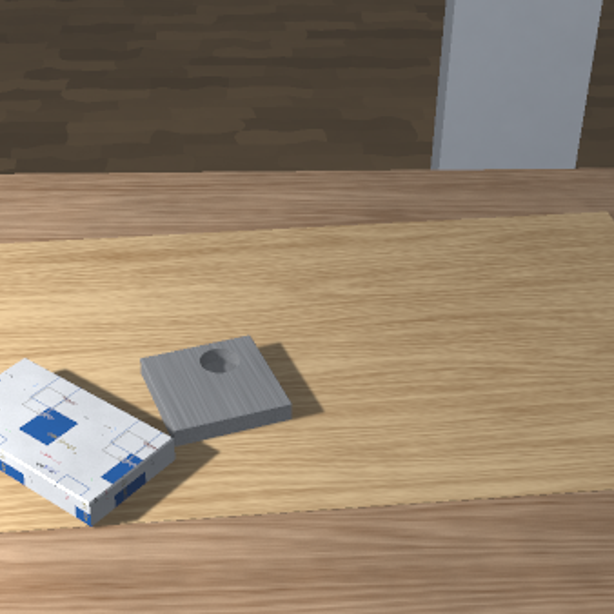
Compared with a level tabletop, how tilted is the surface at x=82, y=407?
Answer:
~0 deg.
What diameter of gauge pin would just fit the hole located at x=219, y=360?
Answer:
~21 mm.
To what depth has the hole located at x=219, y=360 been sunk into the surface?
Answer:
~8 mm.
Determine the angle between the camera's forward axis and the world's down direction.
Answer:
~55 deg.
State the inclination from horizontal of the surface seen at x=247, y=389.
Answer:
~0 deg.
